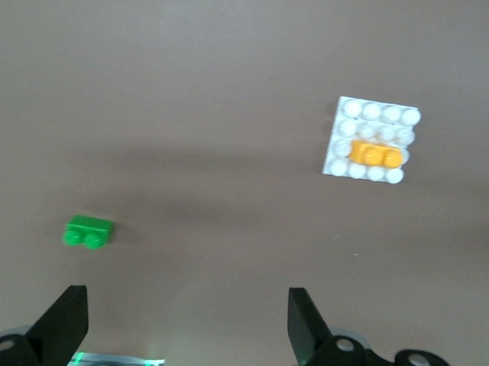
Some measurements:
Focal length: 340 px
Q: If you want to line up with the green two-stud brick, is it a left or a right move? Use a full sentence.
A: With the gripper as reference, the green two-stud brick sits to the left.
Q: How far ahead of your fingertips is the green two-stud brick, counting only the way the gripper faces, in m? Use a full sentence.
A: The fingertips would come level with the green two-stud brick after a forward move of 0.37 metres.
